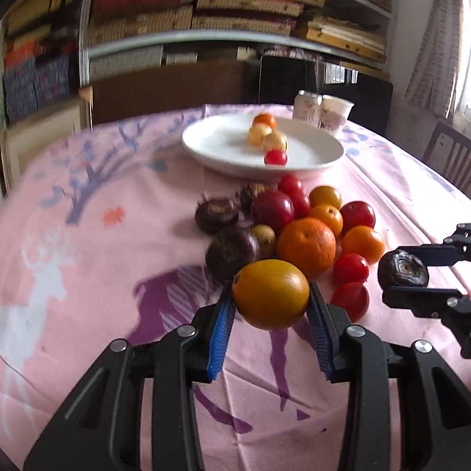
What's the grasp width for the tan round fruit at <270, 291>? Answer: 36 millimetres
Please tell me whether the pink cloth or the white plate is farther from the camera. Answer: The white plate
